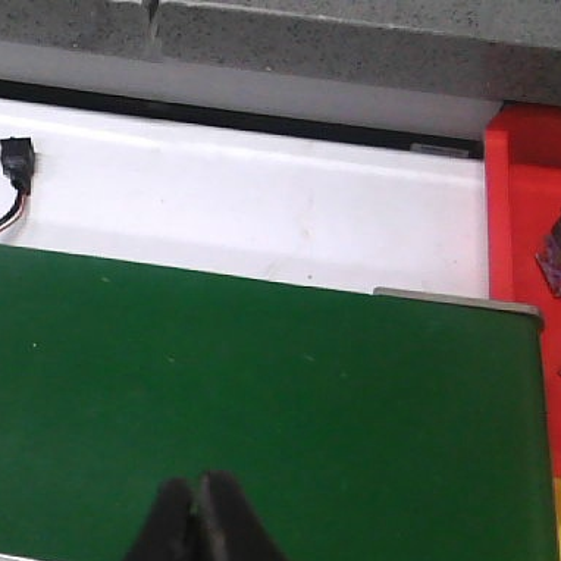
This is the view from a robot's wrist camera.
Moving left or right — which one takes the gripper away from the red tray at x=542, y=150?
Left.
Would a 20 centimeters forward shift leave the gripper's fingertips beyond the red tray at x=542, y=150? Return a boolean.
False
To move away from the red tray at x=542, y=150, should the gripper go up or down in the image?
Down.
